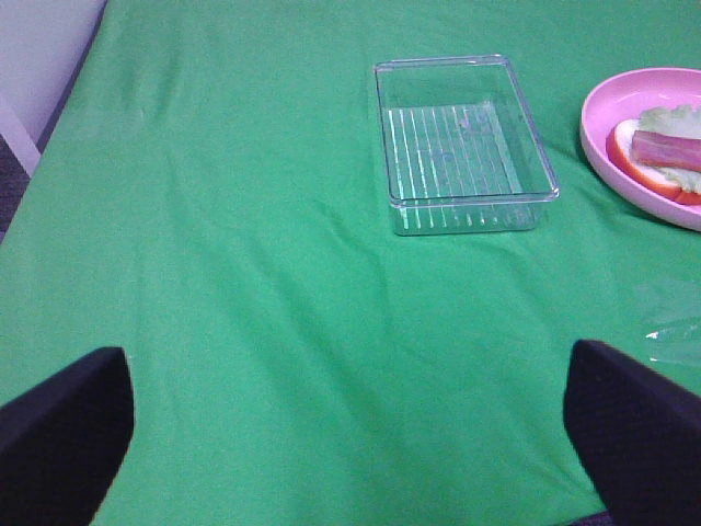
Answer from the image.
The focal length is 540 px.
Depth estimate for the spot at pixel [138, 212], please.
48 cm from the camera.
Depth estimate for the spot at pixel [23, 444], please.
8 cm from the camera.
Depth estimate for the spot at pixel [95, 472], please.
10 cm from the camera.
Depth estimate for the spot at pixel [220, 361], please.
39 cm from the camera.
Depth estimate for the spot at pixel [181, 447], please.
35 cm from the camera.
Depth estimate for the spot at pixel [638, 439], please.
10 cm from the camera.
